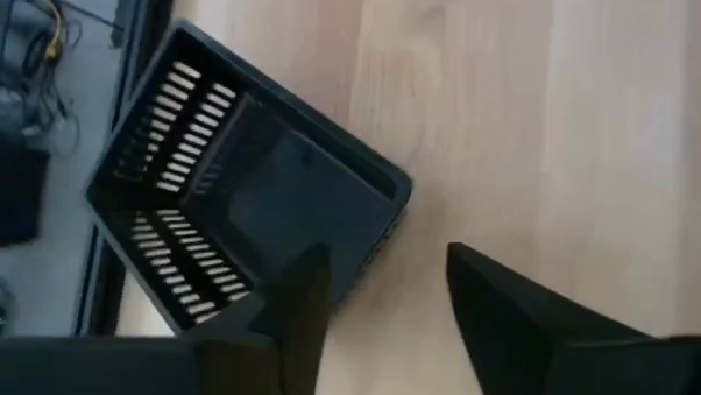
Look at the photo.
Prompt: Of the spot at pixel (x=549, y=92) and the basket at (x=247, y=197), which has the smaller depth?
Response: the spot at pixel (x=549, y=92)

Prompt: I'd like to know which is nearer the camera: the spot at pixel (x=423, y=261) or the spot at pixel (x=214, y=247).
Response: the spot at pixel (x=423, y=261)

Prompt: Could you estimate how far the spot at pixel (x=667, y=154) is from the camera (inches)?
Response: 5.5 in

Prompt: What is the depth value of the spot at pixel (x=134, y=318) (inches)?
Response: 9.7 in

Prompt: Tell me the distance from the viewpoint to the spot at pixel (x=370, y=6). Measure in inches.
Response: 8.1 in

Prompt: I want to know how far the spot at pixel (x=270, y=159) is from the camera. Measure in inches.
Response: 8.7 in

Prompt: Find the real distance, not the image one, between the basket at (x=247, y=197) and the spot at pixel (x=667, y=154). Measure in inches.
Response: 8.0 in

